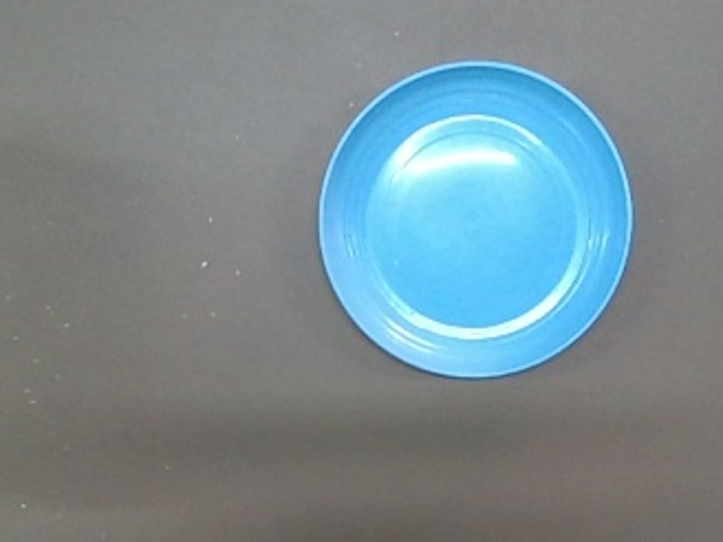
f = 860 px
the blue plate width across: 199 millimeters
